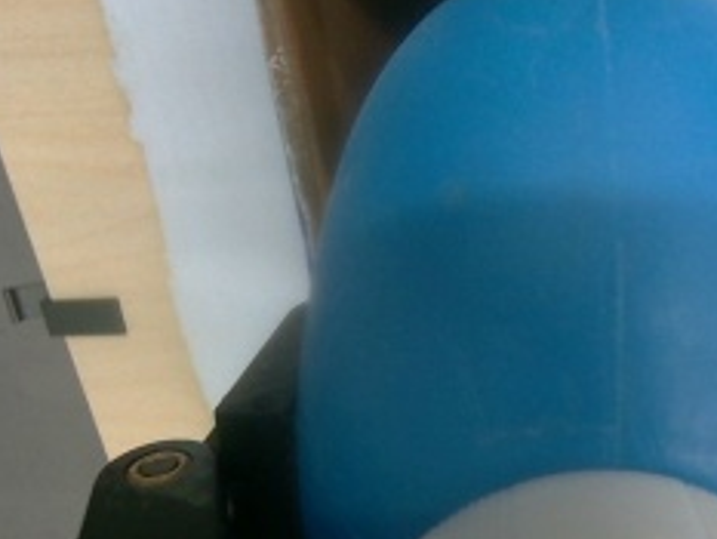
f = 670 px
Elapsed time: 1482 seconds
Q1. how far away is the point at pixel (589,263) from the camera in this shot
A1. 6.0 cm.

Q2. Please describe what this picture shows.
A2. The picture shows a close view of a smooth, rounded blue object with a pale area at its lower edge, beside dark gripper parts, with a light wood-grained surface and a whitish strip in the background.

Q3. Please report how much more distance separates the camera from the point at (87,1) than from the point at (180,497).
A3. The point at (87,1) is 24.8 cm farther back.

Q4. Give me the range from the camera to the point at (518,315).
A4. Roughly 6.1 cm from the viewpoint.

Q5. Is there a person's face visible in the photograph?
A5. No, there is not.

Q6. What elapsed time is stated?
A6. 1482 seconds

